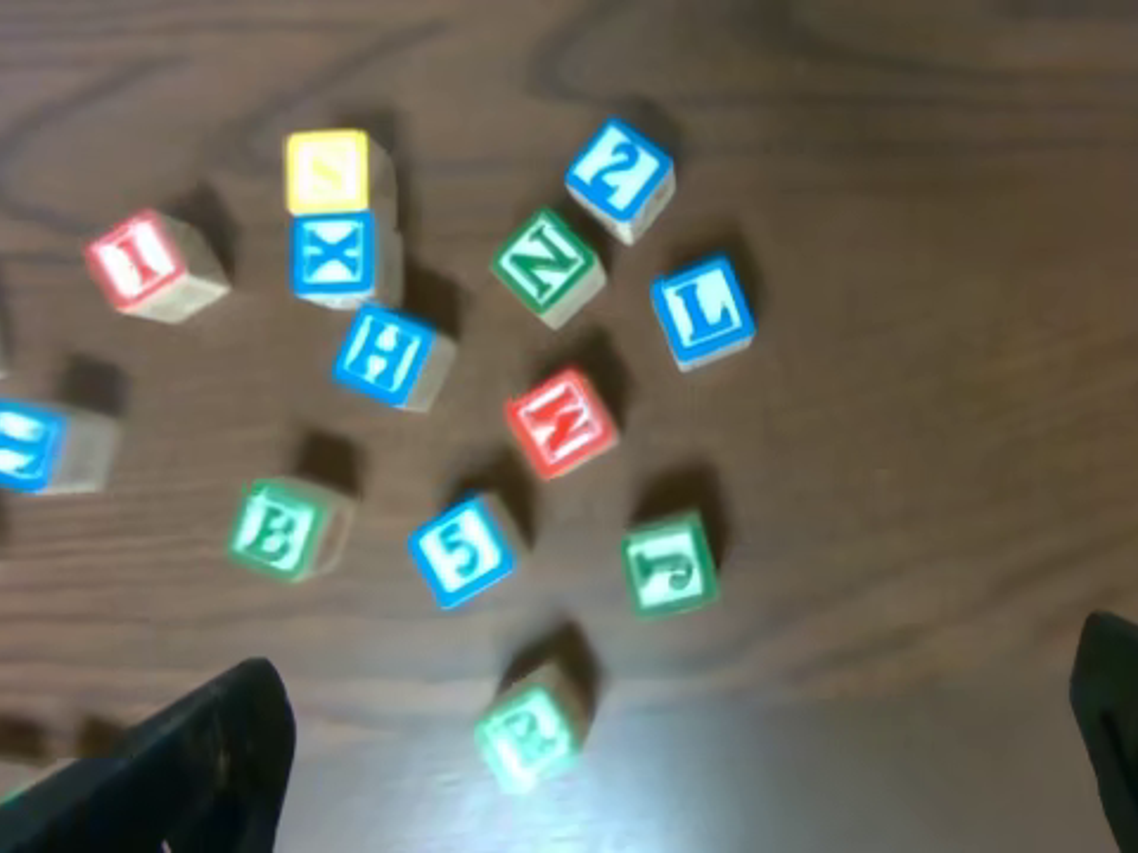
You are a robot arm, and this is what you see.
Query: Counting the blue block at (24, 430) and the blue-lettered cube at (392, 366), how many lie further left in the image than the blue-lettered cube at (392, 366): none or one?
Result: One
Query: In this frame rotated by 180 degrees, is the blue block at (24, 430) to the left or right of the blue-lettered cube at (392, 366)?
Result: Right
